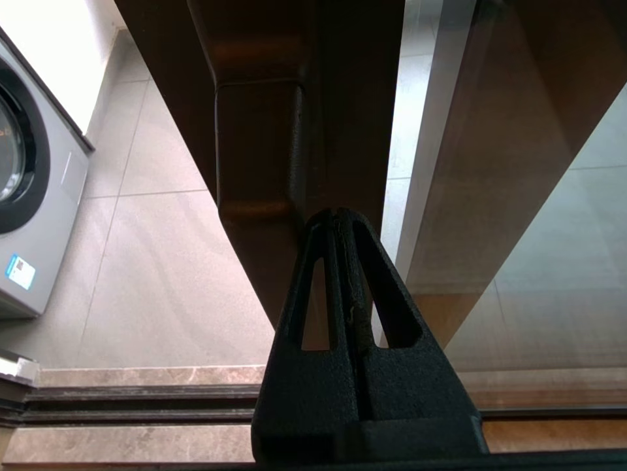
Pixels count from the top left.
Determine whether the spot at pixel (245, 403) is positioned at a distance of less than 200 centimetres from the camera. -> yes
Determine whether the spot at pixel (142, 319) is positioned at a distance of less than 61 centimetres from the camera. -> no
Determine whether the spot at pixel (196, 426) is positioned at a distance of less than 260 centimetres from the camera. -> yes
